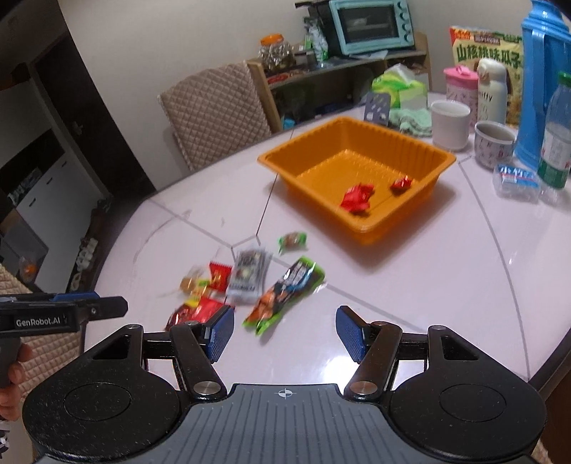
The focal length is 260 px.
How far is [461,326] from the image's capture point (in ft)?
0.780

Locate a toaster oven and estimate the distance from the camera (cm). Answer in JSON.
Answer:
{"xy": [371, 25], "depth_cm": 91.6}

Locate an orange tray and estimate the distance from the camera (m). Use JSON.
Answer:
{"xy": [357, 228], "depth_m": 0.289}

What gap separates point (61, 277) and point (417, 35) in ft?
9.875

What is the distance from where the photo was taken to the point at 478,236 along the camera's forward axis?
0.988 ft

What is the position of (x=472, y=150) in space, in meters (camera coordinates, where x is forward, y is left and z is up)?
(0.422, -0.386, 0.199)

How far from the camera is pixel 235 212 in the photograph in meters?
0.490

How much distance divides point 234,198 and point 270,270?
0.213m

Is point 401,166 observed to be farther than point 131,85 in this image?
No

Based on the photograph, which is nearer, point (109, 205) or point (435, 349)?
point (435, 349)

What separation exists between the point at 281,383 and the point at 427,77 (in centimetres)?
151.9

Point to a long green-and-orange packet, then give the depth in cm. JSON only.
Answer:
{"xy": [285, 292], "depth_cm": 31.2}

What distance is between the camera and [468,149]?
1.402 feet

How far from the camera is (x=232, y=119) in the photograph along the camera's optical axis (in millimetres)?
1122

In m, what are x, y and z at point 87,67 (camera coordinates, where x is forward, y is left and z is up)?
(0.863, 1.022, 0.935)

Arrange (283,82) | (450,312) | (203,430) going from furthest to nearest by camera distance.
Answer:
(283,82) → (450,312) → (203,430)

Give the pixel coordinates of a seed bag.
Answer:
[485,53]

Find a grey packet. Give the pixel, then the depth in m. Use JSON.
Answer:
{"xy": [249, 273], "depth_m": 0.347}

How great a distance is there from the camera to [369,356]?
7.1 centimetres

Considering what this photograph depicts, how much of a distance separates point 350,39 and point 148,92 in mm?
1045

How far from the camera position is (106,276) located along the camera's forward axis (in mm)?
490

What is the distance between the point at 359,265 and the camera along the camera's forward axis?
33.5 centimetres
